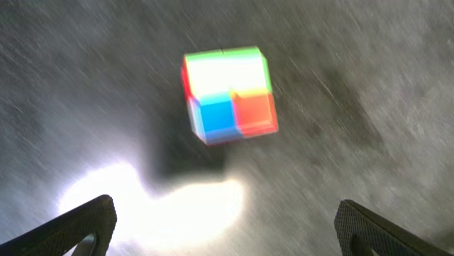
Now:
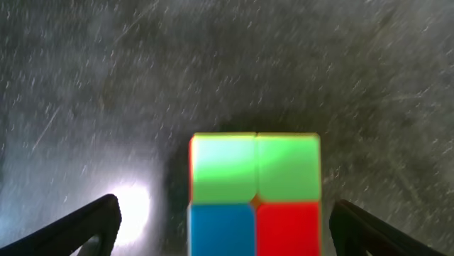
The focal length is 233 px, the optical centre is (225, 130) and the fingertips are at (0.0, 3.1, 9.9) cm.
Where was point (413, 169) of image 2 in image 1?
[326, 75]
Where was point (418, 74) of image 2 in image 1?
[321, 9]
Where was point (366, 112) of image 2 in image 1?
[292, 39]
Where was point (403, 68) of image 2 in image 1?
[312, 6]
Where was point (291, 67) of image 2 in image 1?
[237, 12]
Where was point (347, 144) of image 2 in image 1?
[283, 64]
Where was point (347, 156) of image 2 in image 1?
[285, 72]
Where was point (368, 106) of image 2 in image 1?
[293, 35]
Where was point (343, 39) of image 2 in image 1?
out of view
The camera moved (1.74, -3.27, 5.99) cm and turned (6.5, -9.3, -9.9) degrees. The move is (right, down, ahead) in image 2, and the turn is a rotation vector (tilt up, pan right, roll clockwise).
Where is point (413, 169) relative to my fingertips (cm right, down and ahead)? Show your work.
Same point in image 1: (326, 75)
Lens distortion: small
Without the rotation = (326, 75) rotated by (-6.5, 9.3, 9.9) degrees = (379, 121)
Parallax in y = 121 - 169 = -48 px
Pixels from centre = 121 - 130 = -9 px
Depth = (focal length * move down - pixels from centre * move ahead) / parallax = (233 * (-3.27) - (-9) * 5.99) / (-48) = (-761.91 - (-53.91)) / (-48) = -708 / (-48) = 14.8 cm
Right of the camera = (x - centre x) * depth / focal length = (413 - 225) * 14.8 / 233 = 11.9 cm
Down from the camera = (y - centre y) * depth / focal length = (169 - 130) * 14.8 / 233 = 2.5 cm
Offset = (right, down, depth) - fingertips = (11.9, 2.5, 14.8) - (0.0, 3.1, 9.9) = (11.9, -0.6, 4.9) cm
Is that point where the fingertips would close? no
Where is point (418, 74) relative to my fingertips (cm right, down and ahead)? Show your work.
Same point in image 1: (321, 9)
Lens distortion: small
Without the rotation = (321, 9) rotated by (-6.5, 9.3, 9.9) degrees = (381, 54)
Parallax in x = 381 - 418 = -37 px
Pixels from centre = 381 - 225 = 156 px
Depth = (focal length * move right - pixels from centre * move ahead) / parallax = (233 * 1.74 - 156 * 5.99) / (-37) = (405.42 - 934.44) / (-37) = -529.02 / (-37) = 14.3 cm
Right of the camera = (x - centre x) * depth / focal length = (418 - 225) * 14.3 / 233 = 11.8 cm
Down from the camera = (y - centre y) * depth / focal length = (74 - 130) * 14.3 / 233 = -3.4 cm
Offset = (right, down, depth) - fingertips = (11.8, -3.4, 14.3) - (0.0, 3.1, 9.9) = (11.8, -6.5, 4.4) cm
Is that point where the fingertips would close? no
